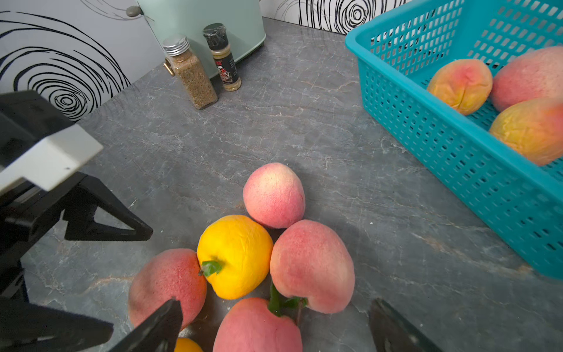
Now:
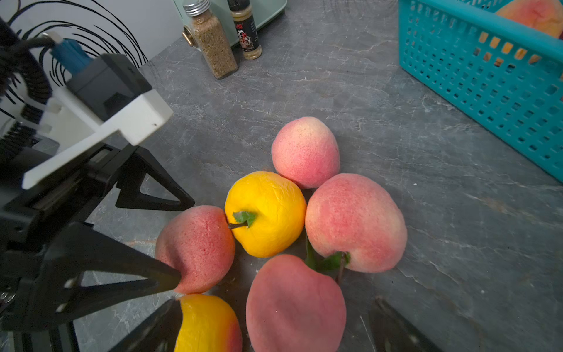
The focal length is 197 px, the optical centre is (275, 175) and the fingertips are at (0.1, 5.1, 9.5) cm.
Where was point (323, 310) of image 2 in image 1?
out of view
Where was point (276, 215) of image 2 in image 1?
[241, 264]
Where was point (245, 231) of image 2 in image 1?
[214, 276]
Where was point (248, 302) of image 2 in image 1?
[214, 347]
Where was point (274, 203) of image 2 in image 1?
[240, 253]
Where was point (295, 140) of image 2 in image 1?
[262, 188]
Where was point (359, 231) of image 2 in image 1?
[310, 282]
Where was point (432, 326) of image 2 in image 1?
out of view
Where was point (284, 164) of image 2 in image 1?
[253, 209]
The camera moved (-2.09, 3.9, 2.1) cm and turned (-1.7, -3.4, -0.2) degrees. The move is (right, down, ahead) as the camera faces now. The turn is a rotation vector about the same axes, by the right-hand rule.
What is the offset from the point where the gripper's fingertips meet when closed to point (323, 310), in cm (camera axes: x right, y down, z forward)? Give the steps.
Match in image 1: out of view, so can't triangulate
Estimated depth ≈ 12.8 cm
Right of the camera ≈ 3.1 cm
Down from the camera ≈ 8.3 cm
Offset = (right, down, depth) - fingertips = (3.1, 8.3, 12.8) - (0.1, 5.1, 9.5) = (3.0, 3.2, 3.3) cm
Between the fingers? no
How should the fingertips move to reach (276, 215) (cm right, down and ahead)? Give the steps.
Match in image 1: (241, 264)
Lens distortion: small, but non-square pixels can throw off triangulation
Estimated depth ≈ 16.0 cm
Right of the camera ≈ 0.0 cm
Down from the camera ≈ 3.1 cm
Offset = (right, down, depth) - fingertips = (0.0, 3.1, 16.0) - (0.1, 5.1, 9.5) = (-0.1, -2.0, 6.5) cm
Between the fingers? no
